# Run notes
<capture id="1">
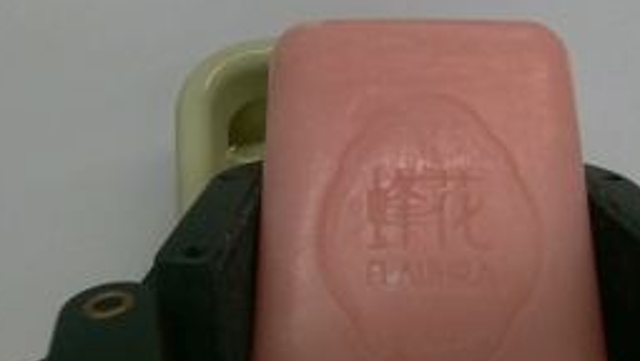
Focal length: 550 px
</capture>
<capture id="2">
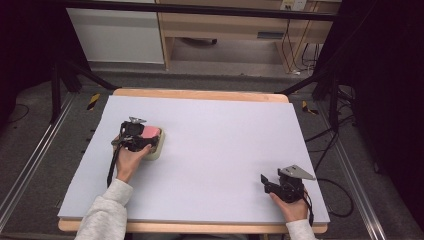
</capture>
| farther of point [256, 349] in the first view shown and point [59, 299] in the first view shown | Point [59, 299] in the first view shown |
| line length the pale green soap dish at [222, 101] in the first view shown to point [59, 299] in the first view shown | 0.068 m |
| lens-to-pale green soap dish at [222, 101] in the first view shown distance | 0.138 m |
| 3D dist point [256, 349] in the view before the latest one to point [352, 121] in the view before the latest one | 0.036 m |
